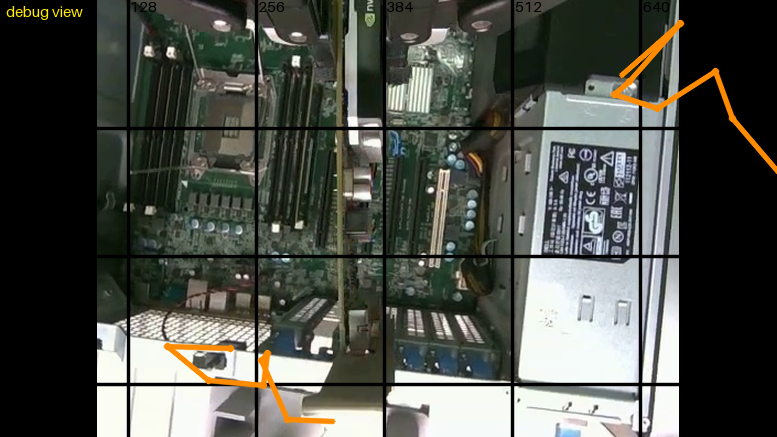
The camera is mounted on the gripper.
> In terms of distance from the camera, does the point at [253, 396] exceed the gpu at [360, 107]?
Yes.
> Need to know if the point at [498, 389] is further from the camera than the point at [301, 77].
No.
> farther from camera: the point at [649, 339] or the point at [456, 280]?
The point at [456, 280].
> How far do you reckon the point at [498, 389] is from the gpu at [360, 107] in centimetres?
18 cm.
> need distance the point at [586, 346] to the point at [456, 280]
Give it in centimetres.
15 cm.
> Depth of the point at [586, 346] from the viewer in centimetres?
24 cm.
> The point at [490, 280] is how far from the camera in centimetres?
33 cm.
